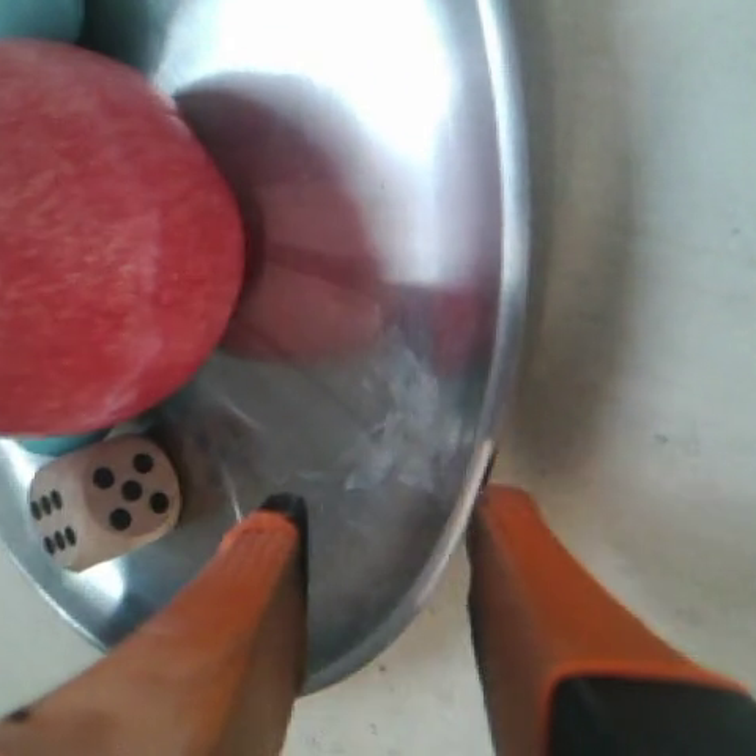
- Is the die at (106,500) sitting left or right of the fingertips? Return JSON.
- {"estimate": "left"}
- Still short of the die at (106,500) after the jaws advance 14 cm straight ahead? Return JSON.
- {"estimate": false}
